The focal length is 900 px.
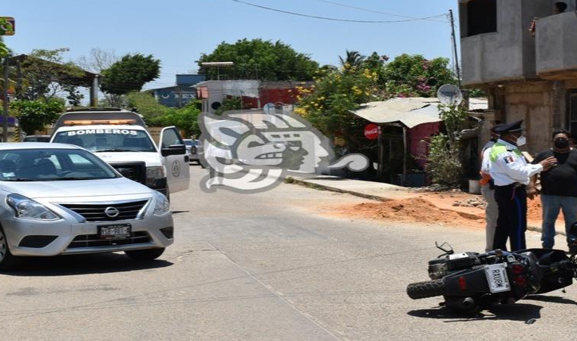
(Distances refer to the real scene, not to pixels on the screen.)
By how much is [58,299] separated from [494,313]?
4136mm

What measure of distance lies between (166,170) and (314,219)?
3202mm

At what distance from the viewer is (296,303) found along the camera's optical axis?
853cm

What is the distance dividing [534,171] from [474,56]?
16.1 meters

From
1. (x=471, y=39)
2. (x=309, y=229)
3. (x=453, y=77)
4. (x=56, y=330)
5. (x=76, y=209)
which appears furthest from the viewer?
(x=453, y=77)

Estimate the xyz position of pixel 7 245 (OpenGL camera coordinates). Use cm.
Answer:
(-322, -86, -1032)

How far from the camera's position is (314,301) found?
28.4 feet

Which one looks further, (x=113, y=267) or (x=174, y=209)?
(x=174, y=209)

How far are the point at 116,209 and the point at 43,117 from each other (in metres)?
47.8

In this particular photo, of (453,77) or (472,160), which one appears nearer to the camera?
(472,160)

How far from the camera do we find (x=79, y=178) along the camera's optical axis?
11511mm

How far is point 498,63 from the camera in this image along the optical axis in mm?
23873

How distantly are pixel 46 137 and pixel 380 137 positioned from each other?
15.8m

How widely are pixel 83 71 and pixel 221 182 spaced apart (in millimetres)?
40846

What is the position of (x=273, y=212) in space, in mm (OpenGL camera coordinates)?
(-325, -892, -19397)

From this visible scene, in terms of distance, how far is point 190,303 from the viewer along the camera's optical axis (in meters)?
8.52

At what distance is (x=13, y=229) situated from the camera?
10168 mm

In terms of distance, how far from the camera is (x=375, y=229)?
1595cm

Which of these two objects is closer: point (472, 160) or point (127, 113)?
point (127, 113)

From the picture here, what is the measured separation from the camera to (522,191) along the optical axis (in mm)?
9532

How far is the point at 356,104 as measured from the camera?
34.2 m

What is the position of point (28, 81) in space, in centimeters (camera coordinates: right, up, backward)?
(-1952, 669, -6743)

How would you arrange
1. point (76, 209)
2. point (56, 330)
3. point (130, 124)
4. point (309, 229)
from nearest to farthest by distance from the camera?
point (56, 330)
point (76, 209)
point (309, 229)
point (130, 124)
